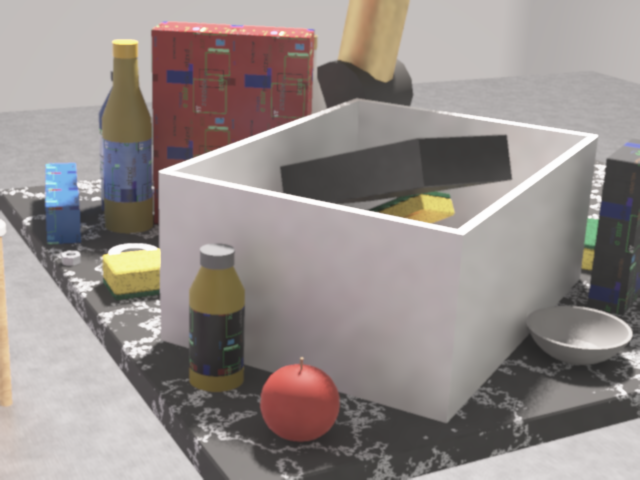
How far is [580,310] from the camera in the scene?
3.578 ft

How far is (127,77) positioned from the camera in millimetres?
1288

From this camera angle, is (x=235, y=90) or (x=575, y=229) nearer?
(x=575, y=229)

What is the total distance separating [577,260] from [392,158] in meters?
0.32

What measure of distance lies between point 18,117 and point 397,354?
15.581 feet

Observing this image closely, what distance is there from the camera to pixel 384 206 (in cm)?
119.6

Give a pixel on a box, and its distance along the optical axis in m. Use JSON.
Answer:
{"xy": [62, 204], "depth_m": 1.283}

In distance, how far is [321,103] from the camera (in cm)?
140.3

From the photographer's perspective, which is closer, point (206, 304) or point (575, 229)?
point (206, 304)

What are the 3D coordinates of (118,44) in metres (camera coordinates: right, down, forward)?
(-0.237, -0.230, 1.275)

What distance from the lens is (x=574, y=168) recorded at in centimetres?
113.0

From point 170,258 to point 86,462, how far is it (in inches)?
59.23

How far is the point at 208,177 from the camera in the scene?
1.06 m

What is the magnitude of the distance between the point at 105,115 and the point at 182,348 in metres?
0.39

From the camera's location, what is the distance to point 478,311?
93.7 centimetres

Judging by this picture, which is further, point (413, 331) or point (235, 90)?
point (235, 90)

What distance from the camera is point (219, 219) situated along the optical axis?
976mm

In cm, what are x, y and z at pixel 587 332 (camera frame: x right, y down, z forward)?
(26.8, 9.3, 108.3)
